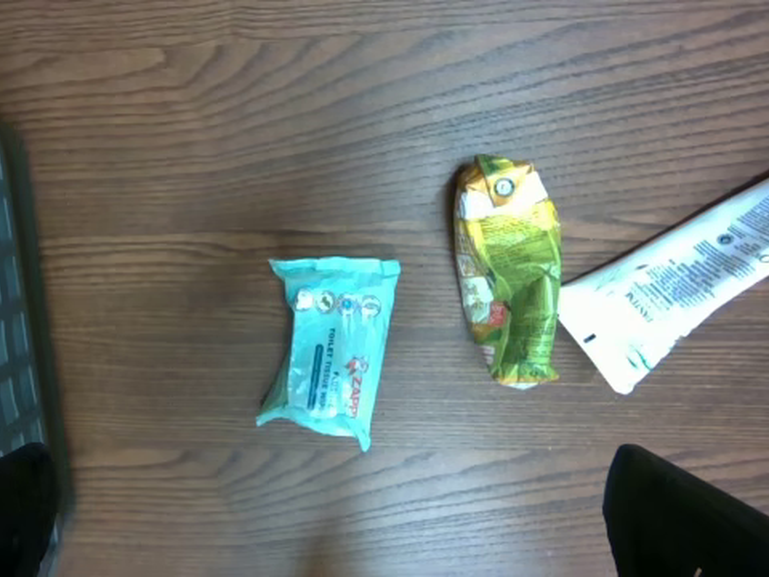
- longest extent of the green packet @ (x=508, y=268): 5.1 in
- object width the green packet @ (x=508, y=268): 2.6 in
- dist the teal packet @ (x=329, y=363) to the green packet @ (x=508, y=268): 4.9 in
